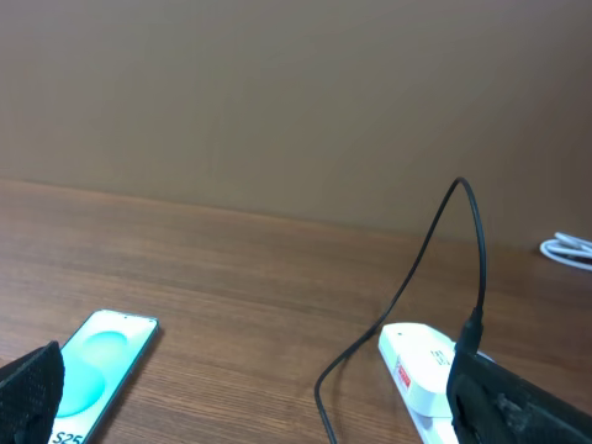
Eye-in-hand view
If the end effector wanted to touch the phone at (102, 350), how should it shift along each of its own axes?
The TCP reaches the phone at (102, 350) after a tool-frame translation of 13.2 centimetres to the left, 17.0 centimetres down and 18.9 centimetres forward.
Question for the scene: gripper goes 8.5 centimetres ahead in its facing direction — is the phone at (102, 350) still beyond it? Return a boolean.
true
